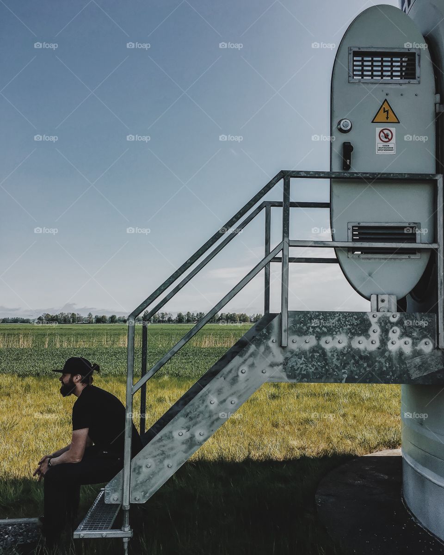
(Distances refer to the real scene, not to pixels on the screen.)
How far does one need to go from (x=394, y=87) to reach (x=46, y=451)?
7.53 meters

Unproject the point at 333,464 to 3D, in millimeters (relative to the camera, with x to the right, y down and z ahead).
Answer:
(1644, 2754, 6105)

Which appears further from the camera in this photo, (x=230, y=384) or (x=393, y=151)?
(x=393, y=151)

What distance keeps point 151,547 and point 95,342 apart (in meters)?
39.5

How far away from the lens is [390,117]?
3988 millimetres

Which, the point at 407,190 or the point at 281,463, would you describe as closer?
the point at 407,190

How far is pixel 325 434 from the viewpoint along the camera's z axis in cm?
777

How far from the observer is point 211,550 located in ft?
12.7

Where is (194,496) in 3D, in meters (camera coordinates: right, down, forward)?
(-0.35, 2.74, 5.18)

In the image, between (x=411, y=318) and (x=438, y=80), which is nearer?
(x=411, y=318)

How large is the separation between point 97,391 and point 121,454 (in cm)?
63

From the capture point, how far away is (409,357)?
3.41 metres

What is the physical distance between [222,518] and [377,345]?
2692 millimetres

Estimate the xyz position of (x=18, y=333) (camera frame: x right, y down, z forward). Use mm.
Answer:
(-27464, 7592, 56031)

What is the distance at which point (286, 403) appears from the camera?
11.1 meters

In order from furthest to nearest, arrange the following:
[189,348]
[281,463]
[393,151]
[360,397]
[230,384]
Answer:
[189,348], [360,397], [281,463], [393,151], [230,384]

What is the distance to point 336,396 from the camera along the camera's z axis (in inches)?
470

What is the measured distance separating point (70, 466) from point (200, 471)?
276 cm

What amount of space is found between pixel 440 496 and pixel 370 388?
30.4 ft

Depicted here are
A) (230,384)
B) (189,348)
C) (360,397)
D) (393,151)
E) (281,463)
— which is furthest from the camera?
(189,348)

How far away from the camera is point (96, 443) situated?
3.97 m

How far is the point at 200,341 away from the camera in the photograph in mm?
30734

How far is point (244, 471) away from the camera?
19.8 feet
